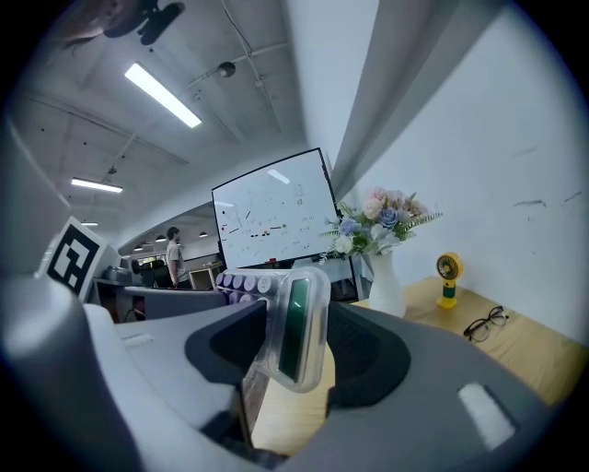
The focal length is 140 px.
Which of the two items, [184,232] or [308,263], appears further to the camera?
[184,232]

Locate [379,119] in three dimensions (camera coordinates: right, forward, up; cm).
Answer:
(37.7, 47.3, 52.1)

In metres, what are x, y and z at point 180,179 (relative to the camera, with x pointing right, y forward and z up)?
(-2.844, 2.687, 1.320)

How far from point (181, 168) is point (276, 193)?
334.6cm

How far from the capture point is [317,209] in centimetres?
108.9

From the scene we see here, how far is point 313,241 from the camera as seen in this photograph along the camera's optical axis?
3.631 ft

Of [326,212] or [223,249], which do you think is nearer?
[326,212]

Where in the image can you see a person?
(171, 254)

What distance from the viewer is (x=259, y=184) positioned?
1.186 metres

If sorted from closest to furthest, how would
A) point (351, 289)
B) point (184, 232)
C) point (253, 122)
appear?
point (351, 289)
point (253, 122)
point (184, 232)

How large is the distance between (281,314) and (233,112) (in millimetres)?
2815

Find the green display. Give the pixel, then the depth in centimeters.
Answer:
(297, 324), 8.4 centimeters

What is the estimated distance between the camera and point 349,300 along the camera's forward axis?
1098mm

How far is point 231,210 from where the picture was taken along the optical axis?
1.261 m

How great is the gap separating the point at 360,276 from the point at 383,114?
3.609ft

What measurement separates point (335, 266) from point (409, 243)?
0.650 meters

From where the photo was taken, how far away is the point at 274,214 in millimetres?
1167

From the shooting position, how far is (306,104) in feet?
3.957

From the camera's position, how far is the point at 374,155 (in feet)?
2.130
